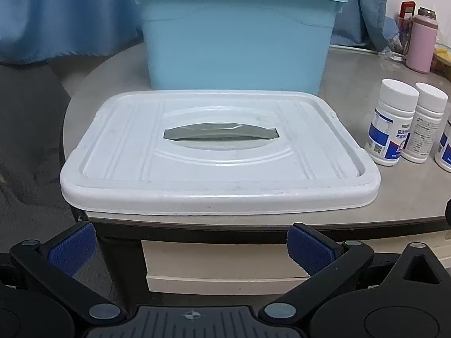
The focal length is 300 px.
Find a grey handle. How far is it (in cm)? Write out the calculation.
Position in the image: (207, 130)
Endpoints: (164, 131), (276, 130)
Apparent size = sqrt((276 - 164)^2 + (131 - 130)^2) = 112 px
Physical size ≈ 13.3 cm
Depth = focal length * physical size / apparent size = 300 * 13.3 / 112 = 35.6 cm
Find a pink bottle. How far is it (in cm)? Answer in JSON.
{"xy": [423, 26], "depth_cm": 61.4}
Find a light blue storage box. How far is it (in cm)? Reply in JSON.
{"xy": [209, 35], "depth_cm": 40.6}
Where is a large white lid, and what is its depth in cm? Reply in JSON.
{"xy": [302, 162], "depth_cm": 29.2}
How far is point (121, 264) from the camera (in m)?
0.302
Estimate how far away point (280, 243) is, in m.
0.257
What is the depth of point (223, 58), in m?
0.427
